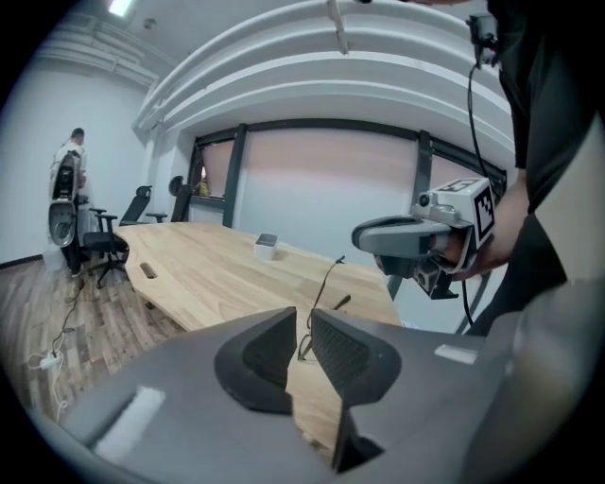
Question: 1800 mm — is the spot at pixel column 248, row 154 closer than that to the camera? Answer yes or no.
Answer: Yes.

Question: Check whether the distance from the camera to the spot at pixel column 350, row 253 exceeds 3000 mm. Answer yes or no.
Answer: No.

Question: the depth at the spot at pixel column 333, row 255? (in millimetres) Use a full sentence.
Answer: Measured from the camera, the spot at pixel column 333, row 255 is 1223 mm away.

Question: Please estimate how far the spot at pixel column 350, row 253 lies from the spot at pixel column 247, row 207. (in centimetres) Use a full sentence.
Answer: The distance from the spot at pixel column 350, row 253 to the spot at pixel column 247, row 207 is 114.9 cm.

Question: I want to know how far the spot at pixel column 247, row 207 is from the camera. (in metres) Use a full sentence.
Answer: The spot at pixel column 247, row 207 sits 1.473 m from the camera.

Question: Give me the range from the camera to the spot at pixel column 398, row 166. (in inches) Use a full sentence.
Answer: In this image, the depth of the spot at pixel column 398, row 166 is roughly 37.2 in.

